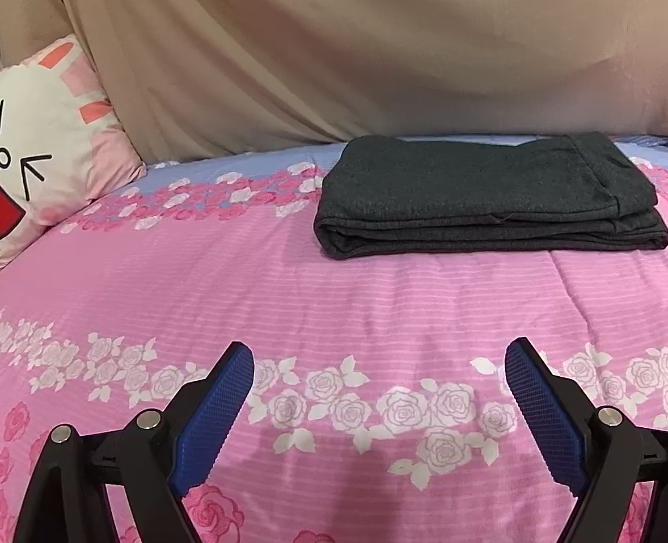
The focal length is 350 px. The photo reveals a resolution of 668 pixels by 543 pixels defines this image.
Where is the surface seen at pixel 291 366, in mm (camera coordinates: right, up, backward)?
(-26, -57, -204)

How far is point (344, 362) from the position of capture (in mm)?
201

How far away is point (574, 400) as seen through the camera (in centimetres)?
6.9

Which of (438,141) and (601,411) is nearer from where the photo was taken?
(601,411)

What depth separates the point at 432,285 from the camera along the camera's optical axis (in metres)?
0.238

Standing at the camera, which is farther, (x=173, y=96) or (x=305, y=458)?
(x=173, y=96)

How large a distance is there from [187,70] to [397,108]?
1.070 ft

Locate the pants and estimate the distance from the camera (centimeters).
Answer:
[487,194], 25.5 centimeters

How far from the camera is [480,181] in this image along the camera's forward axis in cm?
27.8

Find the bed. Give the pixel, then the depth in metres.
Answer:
(379,302), 0.233 metres

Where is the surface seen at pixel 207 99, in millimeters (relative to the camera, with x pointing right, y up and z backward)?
(-207, 263, -477)

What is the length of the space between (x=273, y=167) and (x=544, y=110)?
1.284 feet

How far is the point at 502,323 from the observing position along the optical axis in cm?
19.9

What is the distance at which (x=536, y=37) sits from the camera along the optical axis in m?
0.291

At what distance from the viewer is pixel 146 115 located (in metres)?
0.524

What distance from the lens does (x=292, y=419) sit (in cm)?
17.6

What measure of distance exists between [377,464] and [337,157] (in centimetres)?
40.2

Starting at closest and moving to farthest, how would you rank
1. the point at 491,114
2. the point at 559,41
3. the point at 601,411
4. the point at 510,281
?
the point at 601,411 → the point at 510,281 → the point at 559,41 → the point at 491,114

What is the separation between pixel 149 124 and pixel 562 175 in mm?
645
